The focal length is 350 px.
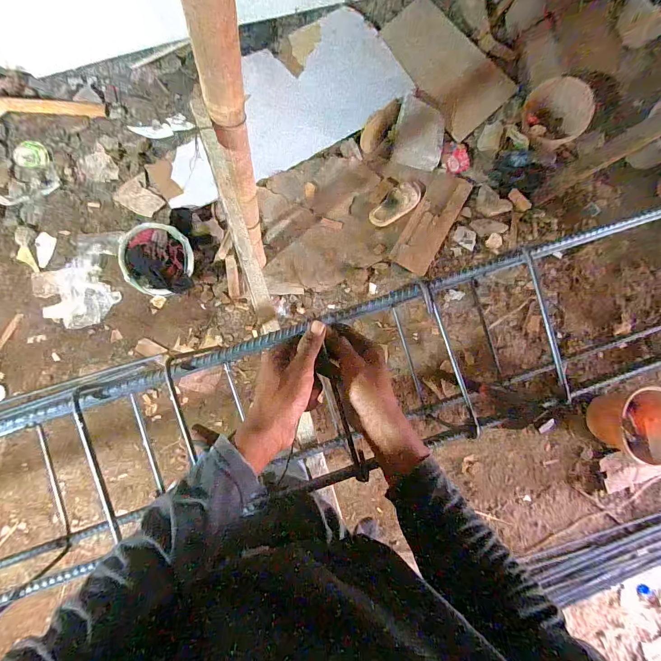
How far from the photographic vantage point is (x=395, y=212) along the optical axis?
1.439m

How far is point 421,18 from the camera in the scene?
1472 millimetres

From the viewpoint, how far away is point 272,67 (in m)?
1.523

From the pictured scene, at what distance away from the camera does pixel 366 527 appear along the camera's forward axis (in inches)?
20.21

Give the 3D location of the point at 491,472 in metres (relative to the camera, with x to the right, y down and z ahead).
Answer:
(0.629, 0.555, 1.360)

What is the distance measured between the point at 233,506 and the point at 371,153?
1.493 meters

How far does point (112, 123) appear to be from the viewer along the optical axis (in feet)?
4.562

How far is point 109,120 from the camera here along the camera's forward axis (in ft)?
4.556

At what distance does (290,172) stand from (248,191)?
0.697 meters

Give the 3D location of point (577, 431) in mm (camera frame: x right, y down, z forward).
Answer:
(988, 403, 1395)

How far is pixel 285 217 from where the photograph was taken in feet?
4.687

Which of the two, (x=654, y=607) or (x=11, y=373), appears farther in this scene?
(x=654, y=607)

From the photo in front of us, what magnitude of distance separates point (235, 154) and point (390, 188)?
3.041 feet

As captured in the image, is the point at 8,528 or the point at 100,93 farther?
the point at 100,93

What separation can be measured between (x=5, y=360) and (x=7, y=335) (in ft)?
0.293

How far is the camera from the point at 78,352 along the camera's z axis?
131.5 cm

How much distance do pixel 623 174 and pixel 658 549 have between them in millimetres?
1514

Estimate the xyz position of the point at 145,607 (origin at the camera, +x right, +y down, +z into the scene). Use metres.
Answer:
(-0.146, 0.218, 0.275)

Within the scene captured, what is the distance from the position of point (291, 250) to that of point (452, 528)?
1171mm

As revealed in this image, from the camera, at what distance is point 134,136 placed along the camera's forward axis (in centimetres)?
139.9

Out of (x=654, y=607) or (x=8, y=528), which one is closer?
(x=8, y=528)
